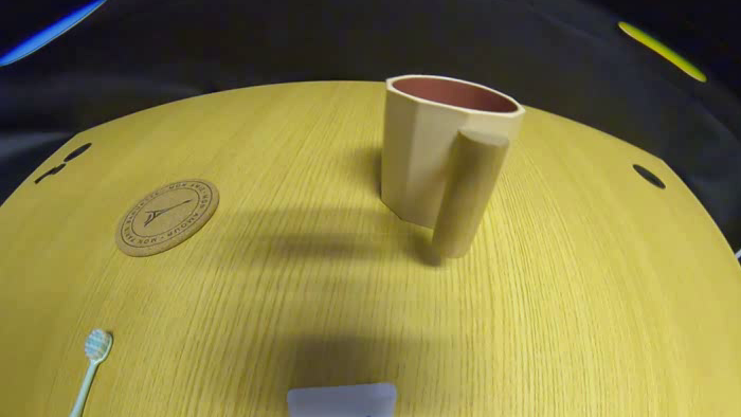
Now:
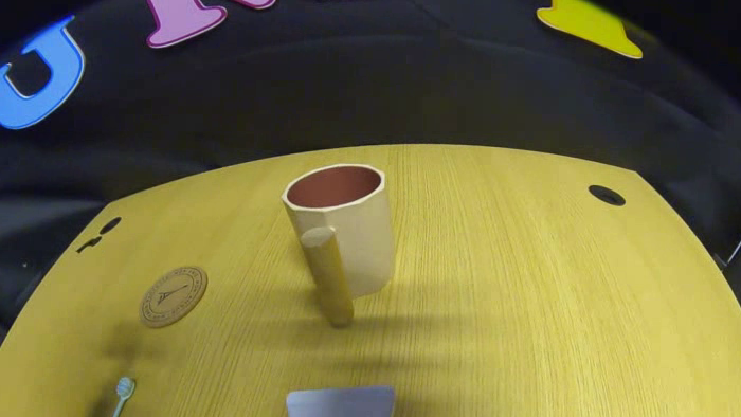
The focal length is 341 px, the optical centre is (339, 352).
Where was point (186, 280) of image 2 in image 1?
[188, 195]
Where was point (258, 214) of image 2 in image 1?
[282, 129]
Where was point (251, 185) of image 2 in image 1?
[261, 108]
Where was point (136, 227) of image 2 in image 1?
[110, 149]
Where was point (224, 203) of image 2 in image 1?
[231, 120]
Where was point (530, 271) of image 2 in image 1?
[609, 233]
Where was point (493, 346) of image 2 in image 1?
[600, 306]
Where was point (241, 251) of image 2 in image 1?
[265, 166]
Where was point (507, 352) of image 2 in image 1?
[612, 315]
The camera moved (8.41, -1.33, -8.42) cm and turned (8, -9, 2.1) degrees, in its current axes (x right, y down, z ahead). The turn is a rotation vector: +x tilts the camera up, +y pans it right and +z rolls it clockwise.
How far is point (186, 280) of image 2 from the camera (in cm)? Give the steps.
In image 1: (188, 195)
Lens distortion: too large to triangulate
Depth by eye ≈ 35.8 cm
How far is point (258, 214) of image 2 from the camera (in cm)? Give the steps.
In image 1: (282, 129)
Lens distortion: too large to triangulate
Depth by eye ≈ 40.7 cm
